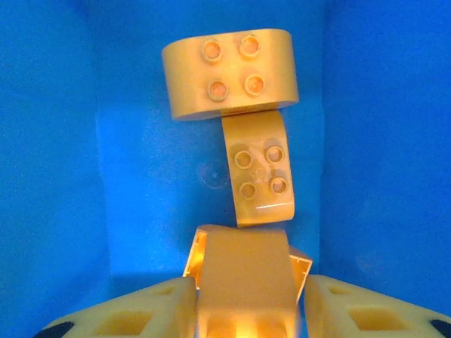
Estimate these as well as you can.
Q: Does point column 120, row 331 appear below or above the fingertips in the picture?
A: Point column 120, row 331 appears below the fingertips in the picture.
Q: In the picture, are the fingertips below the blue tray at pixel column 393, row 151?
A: Yes.
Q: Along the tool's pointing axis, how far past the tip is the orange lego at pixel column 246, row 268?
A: 0.012 meters ahead.
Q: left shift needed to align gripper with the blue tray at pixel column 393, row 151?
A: No.
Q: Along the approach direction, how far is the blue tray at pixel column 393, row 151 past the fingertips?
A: Roughly 0.031 meters.
